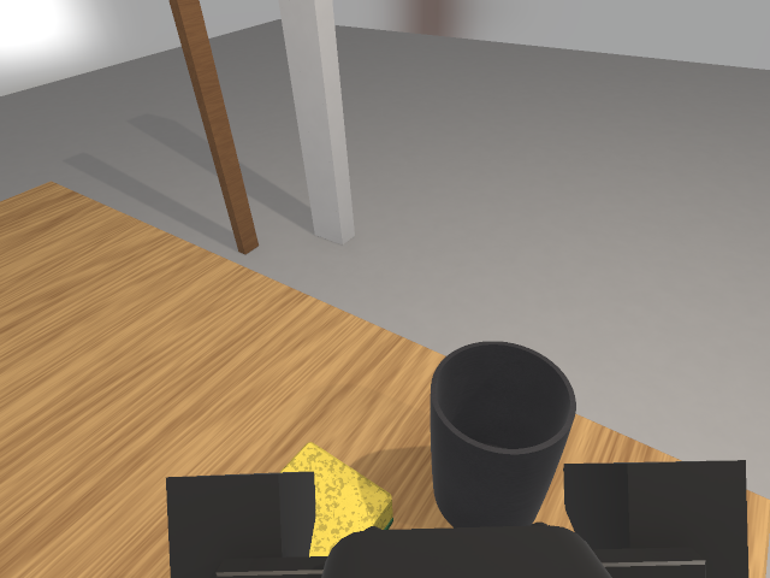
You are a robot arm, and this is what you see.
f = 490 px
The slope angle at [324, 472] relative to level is 0°.
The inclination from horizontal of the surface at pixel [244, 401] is 0°.
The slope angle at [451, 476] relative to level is 88°.
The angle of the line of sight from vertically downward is 51°.
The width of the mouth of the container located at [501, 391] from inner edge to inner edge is 67mm.
